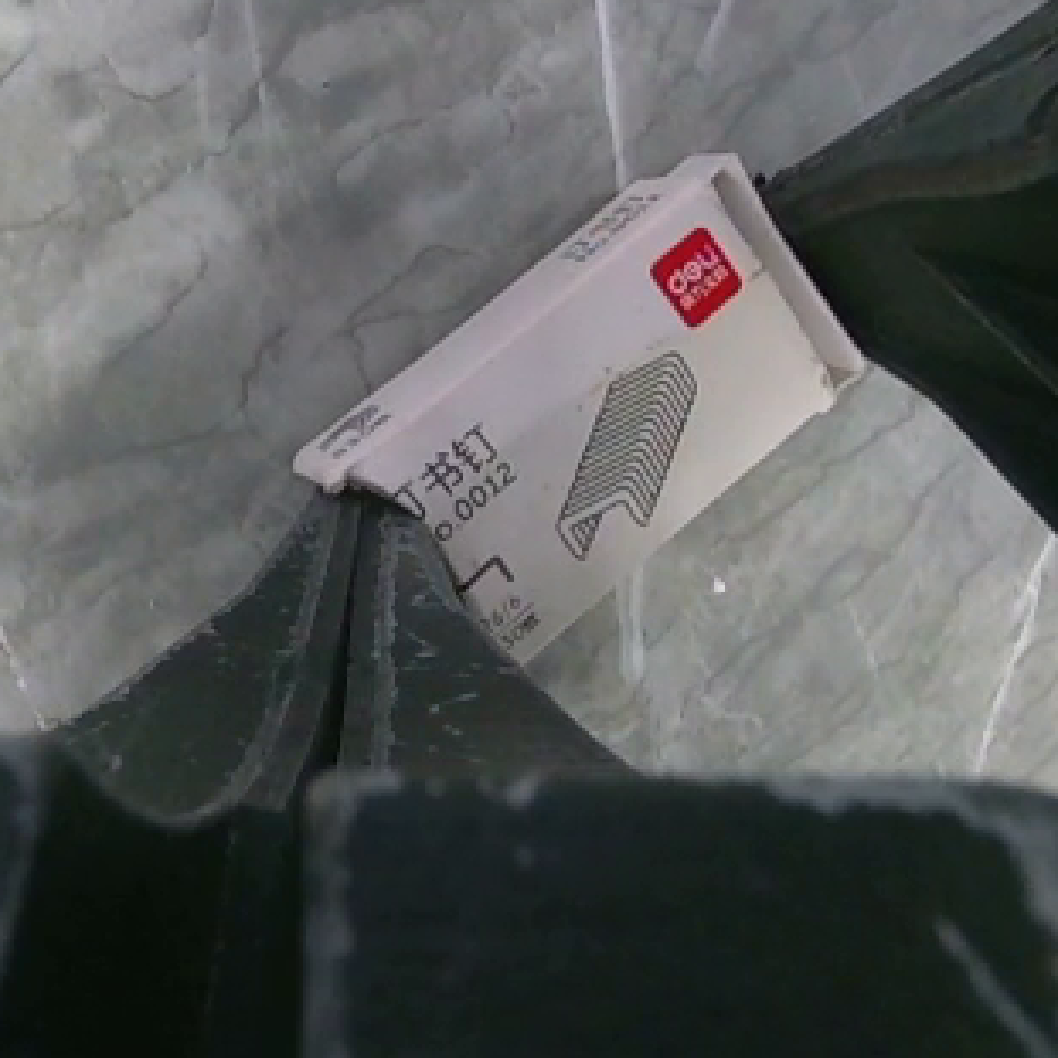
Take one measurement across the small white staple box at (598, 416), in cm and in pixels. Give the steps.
Real size: about 3.2 cm
Opposite edges: (502, 297), (686, 524)
Apparent size = sqrt((686 - 502)^2 + (524 - 297)^2) = 292 px
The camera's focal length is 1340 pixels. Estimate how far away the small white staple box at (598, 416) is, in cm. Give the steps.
Depth = focal length * real size / apparent size = 1340 * 3.2 / 292 = 14.7 cm
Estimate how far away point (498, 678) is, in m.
0.092
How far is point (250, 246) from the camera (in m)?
0.144
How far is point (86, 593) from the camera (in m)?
0.145
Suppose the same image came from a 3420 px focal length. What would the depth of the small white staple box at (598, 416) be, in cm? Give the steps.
Depth = focal length * real size / apparent size = 3420 * 3.2 / 292 = 37.5 cm
